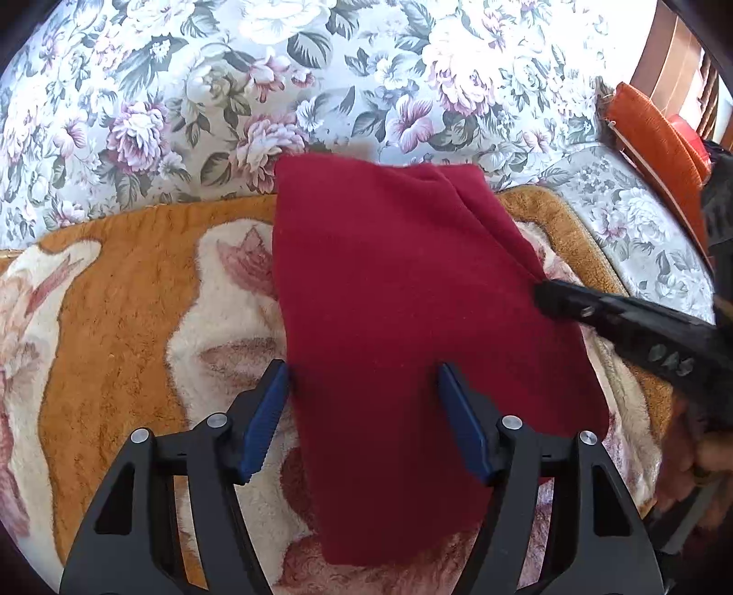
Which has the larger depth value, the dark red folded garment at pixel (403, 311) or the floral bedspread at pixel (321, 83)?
The floral bedspread

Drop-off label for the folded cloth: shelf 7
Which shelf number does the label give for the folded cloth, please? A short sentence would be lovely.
The label gives shelf 7.

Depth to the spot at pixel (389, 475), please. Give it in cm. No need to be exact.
10 centimeters

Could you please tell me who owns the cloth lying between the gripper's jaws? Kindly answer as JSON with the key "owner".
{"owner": "cannot tell from the photo"}

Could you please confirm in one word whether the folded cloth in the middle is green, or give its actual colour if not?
Red

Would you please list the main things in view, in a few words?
Folded cloth, blanket, floral fabric, gripper, hand, orange item

